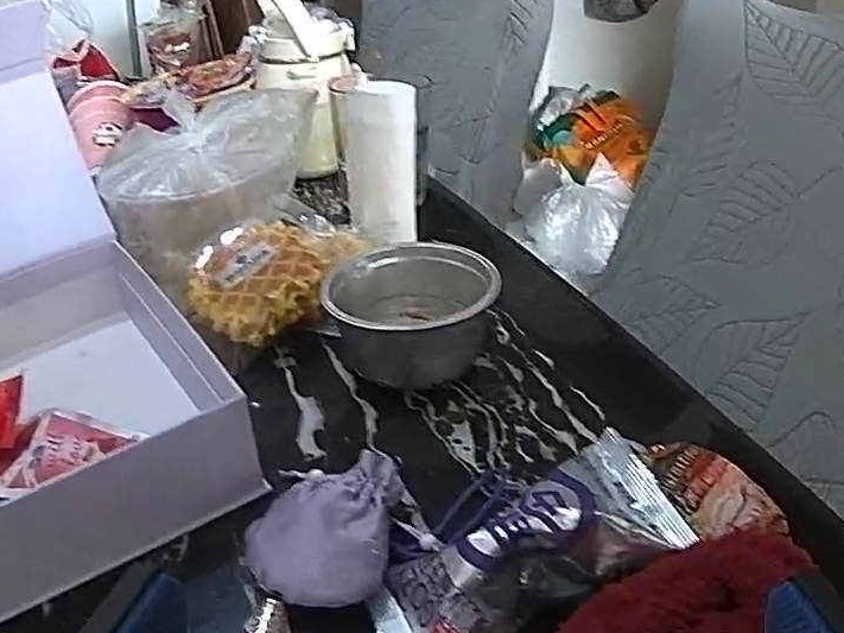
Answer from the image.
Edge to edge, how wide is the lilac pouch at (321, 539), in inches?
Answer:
2.1 inches
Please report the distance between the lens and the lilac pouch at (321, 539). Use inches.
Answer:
10.9 inches
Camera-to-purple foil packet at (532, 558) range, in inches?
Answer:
10.1 inches
